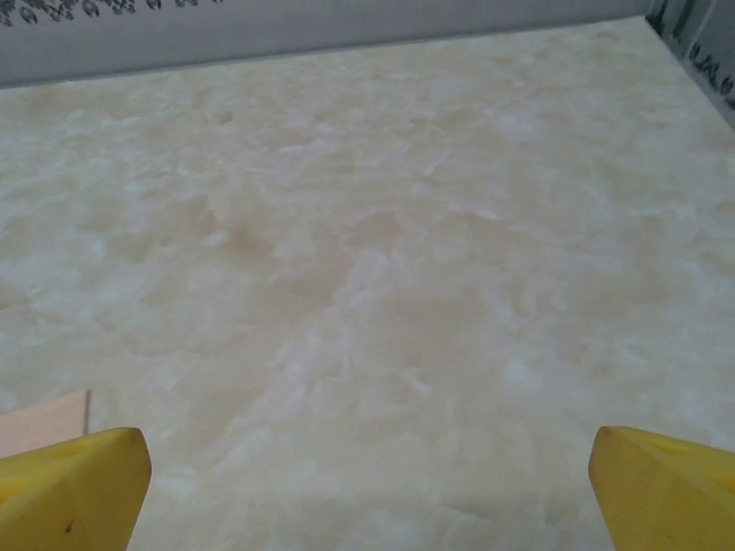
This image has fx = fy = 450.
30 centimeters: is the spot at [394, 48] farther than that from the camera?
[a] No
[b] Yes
[b] Yes
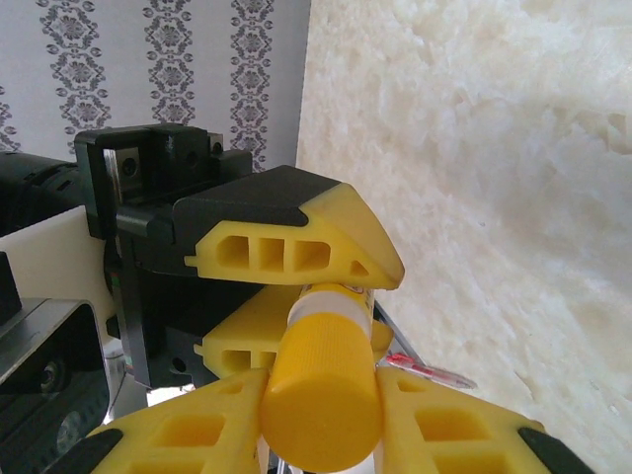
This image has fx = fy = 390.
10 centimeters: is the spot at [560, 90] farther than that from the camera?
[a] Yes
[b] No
[a] Yes
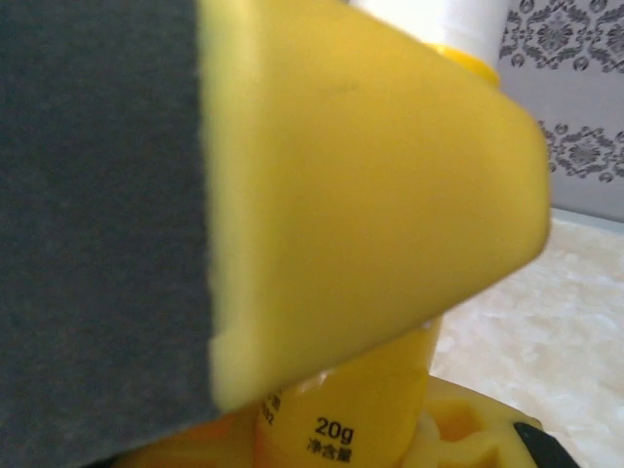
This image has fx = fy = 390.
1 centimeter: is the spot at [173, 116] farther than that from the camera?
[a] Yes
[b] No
[a] Yes
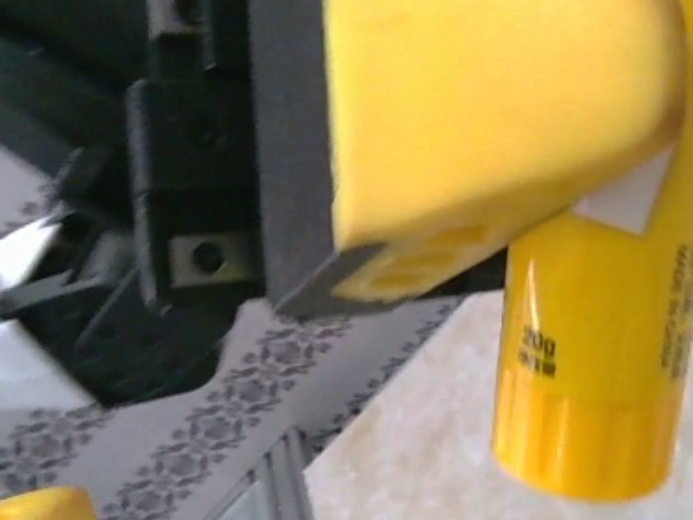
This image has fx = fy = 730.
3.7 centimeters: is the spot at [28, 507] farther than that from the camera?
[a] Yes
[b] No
[a] Yes
